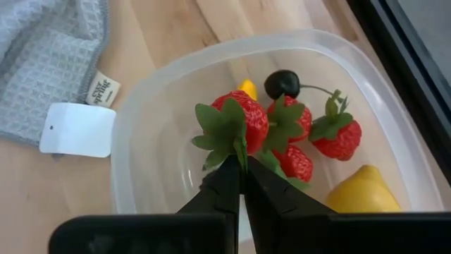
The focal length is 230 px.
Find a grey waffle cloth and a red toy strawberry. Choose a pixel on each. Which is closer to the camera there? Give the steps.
Grey waffle cloth: at (53, 30), depth ≈ 17.1 cm
Red toy strawberry: at (335, 132), depth ≈ 14.5 cm
Depths: 14.5 < 17.1
Closer to the camera: red toy strawberry
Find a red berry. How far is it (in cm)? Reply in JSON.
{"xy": [297, 165], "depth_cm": 13.8}
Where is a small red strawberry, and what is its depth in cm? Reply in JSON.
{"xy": [304, 120], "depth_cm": 14.4}
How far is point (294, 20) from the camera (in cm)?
20.2
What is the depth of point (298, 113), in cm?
13.8
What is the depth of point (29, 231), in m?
0.148
